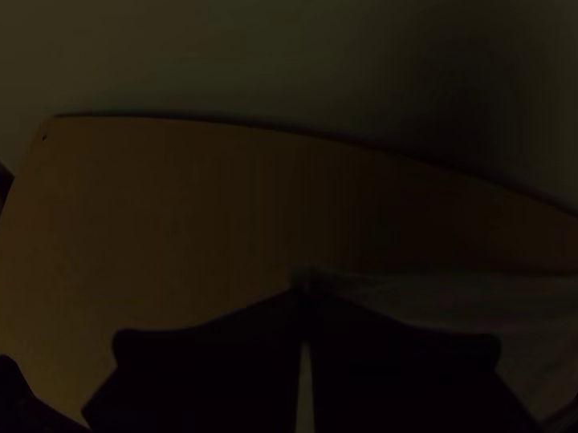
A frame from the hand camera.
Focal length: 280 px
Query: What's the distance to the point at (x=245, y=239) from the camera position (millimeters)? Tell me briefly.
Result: Maybe 179 mm.
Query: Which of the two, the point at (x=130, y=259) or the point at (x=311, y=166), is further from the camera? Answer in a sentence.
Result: The point at (x=311, y=166) is further.
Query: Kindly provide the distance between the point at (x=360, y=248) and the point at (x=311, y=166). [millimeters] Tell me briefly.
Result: 70 mm
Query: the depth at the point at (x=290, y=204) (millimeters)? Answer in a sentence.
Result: The depth is 190 mm.
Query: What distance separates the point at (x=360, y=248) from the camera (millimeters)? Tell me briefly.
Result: Somewhere near 182 mm.
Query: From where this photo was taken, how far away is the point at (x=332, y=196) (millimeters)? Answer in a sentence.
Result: That's 195 mm.
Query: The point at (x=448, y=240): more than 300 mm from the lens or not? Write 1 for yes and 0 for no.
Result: 0
